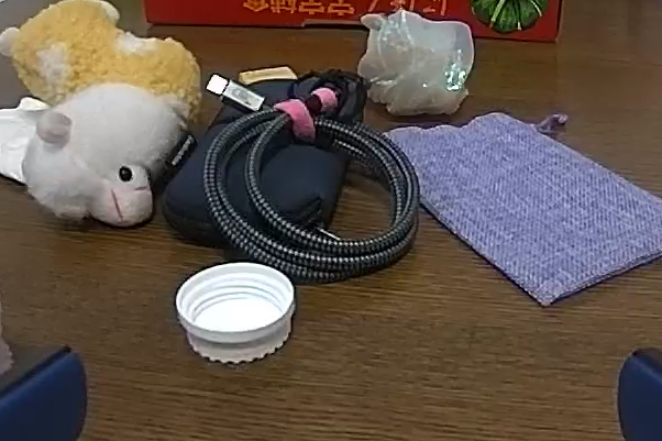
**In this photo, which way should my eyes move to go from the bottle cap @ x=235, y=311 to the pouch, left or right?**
Right.

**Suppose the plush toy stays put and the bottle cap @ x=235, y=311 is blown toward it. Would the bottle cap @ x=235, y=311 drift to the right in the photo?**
No.

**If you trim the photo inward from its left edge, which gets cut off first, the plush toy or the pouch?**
The plush toy.

